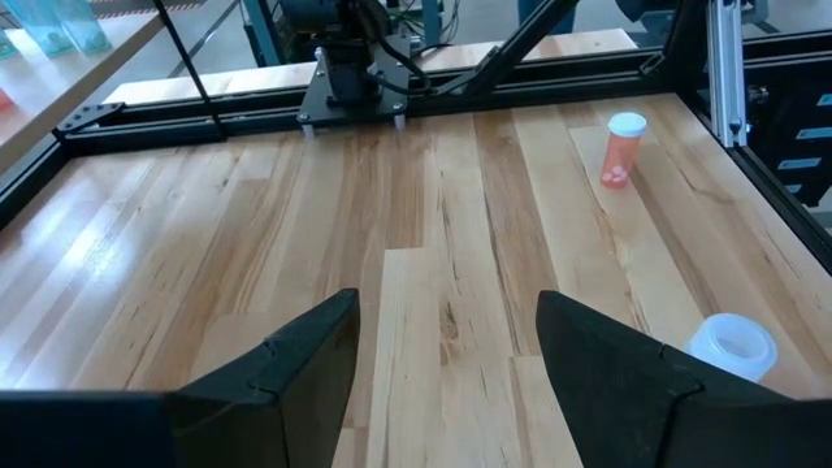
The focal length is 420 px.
Estimate the sideways and vertical offset of the orange bottle at (x=628, y=124) from the gripper's line of sight.

Right 16.2 cm / up 2.6 cm.

What's the forward offset of the orange bottle at (x=628, y=124) from the fingertips along the tool axis?

Approx. 26.1 cm.

